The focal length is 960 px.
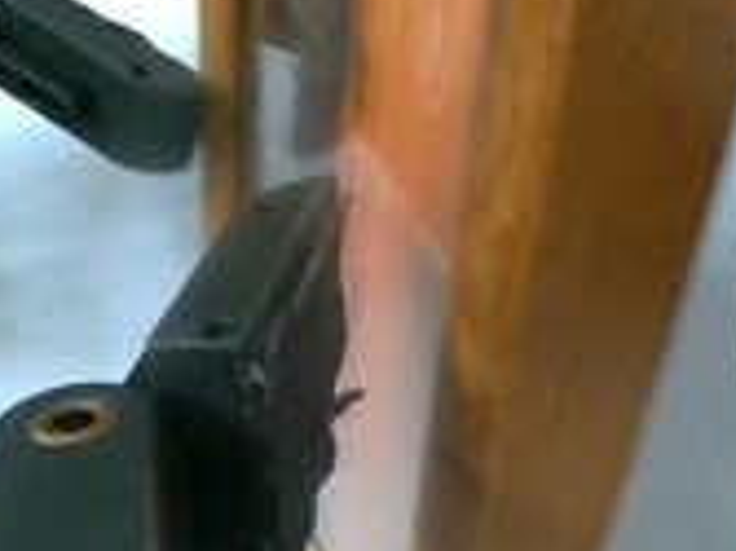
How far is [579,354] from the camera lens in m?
0.07

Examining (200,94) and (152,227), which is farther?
(152,227)

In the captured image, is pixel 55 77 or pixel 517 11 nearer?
pixel 517 11

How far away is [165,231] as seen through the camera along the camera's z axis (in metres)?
0.31

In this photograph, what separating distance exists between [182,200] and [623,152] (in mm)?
270

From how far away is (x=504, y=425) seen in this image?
74mm

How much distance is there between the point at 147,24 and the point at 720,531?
0.32 meters

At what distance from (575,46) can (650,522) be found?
0.15 meters

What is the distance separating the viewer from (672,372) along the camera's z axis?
0.21 meters

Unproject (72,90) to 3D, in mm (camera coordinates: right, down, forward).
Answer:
(-52, -33, 175)

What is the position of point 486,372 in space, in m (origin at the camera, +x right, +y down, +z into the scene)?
(0.009, 0.007, 0.073)

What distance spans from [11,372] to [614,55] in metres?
0.27

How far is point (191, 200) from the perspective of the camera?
0.32 metres

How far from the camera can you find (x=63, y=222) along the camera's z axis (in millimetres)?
337

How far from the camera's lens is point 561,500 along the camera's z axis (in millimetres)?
80

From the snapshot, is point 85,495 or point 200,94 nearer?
point 85,495

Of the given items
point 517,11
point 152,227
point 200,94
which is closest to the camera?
point 517,11

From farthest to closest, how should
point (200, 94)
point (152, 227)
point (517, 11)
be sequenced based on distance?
point (152, 227) → point (200, 94) → point (517, 11)

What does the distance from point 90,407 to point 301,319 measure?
1.9cm

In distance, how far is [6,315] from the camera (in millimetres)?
313

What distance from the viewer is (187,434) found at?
0.243ft

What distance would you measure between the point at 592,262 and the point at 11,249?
0.30 meters

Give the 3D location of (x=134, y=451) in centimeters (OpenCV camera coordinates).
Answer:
(-1.5, 1.1, 6.5)
